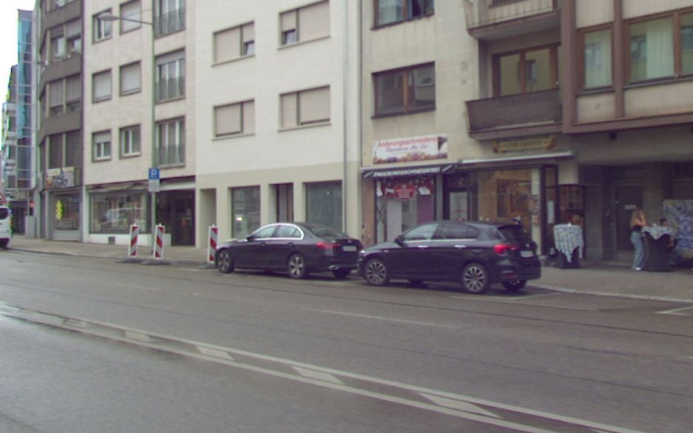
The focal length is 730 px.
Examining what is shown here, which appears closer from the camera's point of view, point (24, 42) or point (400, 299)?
point (400, 299)

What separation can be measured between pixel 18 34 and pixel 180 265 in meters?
36.7

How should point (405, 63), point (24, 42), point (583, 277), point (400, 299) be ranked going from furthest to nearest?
point (24, 42) > point (405, 63) > point (583, 277) > point (400, 299)

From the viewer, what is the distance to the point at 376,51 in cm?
2388

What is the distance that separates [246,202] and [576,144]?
539 inches

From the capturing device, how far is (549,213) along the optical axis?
65.5ft

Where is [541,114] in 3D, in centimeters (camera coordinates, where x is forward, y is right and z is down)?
(1914, 517, -261)

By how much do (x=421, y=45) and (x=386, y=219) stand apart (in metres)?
5.61

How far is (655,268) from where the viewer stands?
18.1m

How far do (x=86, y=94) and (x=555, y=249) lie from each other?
26569 millimetres

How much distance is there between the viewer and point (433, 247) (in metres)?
15.7

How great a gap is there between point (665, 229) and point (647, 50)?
4.36m

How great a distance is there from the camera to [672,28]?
1719 cm

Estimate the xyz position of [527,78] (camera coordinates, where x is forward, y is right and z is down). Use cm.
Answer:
(2562, 642, -476)

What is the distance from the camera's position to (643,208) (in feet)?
64.1

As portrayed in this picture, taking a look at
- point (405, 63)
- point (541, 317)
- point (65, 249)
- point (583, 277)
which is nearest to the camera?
point (541, 317)

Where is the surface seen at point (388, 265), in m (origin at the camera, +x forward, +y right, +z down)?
(16.35, 0.93, 1.05)

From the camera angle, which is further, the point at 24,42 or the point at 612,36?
the point at 24,42

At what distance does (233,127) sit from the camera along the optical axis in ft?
95.5

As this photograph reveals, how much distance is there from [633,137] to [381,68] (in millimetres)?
8761

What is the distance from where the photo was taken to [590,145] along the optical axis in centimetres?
1883

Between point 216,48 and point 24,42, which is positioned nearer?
point 216,48

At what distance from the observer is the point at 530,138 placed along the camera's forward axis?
20.0 m
